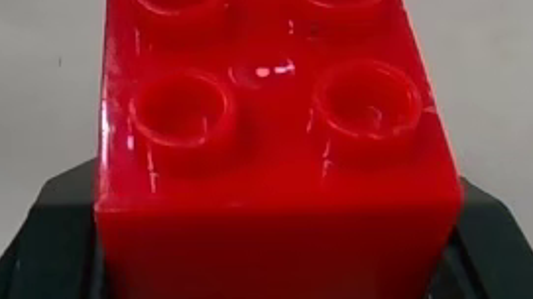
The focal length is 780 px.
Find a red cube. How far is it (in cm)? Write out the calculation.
Location: (278, 187)
Edges: (99, 173), (451, 160)
Span in the image = sqrt((451 - 99)^2 + (173 - 160)^2) = 352 px
True span ≈ 3.2 cm
Depth = focal length * true span / span in the image = 780 * 3.2 / 352 = 7.1 cm
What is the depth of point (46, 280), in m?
0.07
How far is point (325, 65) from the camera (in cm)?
7.8
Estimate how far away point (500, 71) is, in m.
0.14
